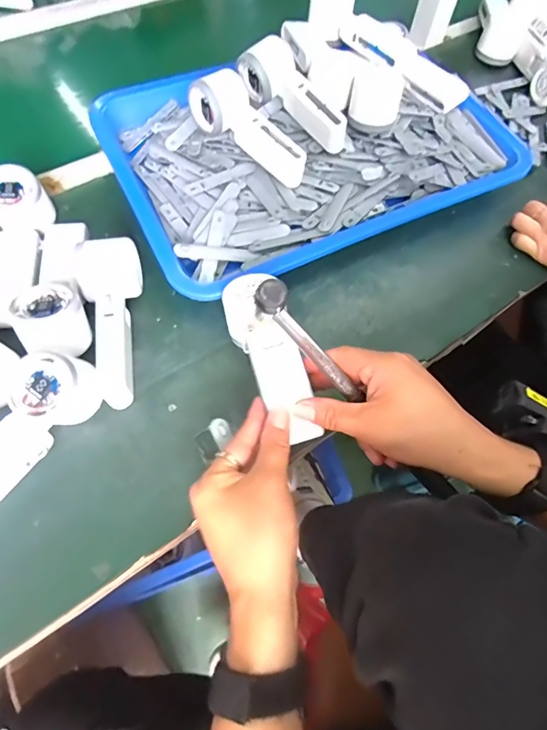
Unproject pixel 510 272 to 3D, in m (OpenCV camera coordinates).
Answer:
(0.277, -0.108, 0.492)

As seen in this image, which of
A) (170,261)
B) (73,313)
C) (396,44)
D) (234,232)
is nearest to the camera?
(73,313)

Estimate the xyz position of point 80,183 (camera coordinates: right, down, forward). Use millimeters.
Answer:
(-233, -220, 510)

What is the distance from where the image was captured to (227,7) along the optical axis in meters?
1.350

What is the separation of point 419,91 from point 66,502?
2.125ft

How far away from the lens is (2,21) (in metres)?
0.687

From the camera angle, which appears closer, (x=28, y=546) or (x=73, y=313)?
(x=28, y=546)

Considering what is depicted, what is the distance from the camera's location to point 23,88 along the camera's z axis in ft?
2.822

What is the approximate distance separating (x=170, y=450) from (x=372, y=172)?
0.399 m

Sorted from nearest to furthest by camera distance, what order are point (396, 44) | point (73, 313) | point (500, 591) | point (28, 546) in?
point (500, 591), point (28, 546), point (73, 313), point (396, 44)

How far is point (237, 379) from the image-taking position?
0.416 metres

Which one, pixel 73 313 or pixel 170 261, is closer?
pixel 73 313

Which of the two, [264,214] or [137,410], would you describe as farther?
[264,214]

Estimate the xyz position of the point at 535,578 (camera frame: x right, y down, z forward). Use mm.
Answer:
(125, 102, 201)

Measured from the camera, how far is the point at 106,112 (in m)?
0.521

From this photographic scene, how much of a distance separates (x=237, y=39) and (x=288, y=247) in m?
1.370

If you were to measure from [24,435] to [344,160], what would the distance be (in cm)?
45.8

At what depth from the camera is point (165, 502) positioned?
0.365m

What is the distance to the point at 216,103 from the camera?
480mm

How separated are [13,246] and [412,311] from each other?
1.392 ft

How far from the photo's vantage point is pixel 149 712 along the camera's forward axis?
0.475 metres

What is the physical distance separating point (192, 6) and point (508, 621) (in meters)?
1.747

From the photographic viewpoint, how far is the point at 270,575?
0.262 metres
